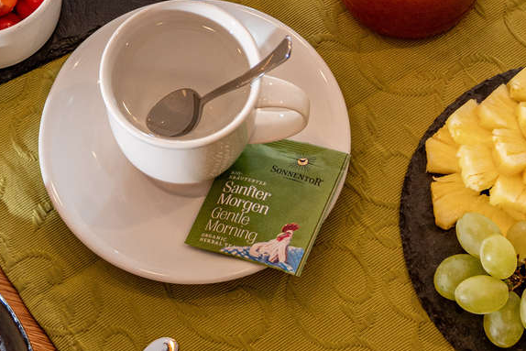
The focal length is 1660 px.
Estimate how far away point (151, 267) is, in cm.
80.5
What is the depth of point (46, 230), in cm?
84.4
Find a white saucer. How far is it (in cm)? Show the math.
Location: (137, 199)
Endpoints: (56, 207), (335, 83)
Size in the image = sqrt((335 - 56)^2 + (207 - 83)^2) = 305 px
Actual size ≈ 15.3 cm
Depth = focal length * actual size / size in the image = 1660 * 15.3 / 305 = 83.3 cm
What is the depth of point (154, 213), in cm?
81.9
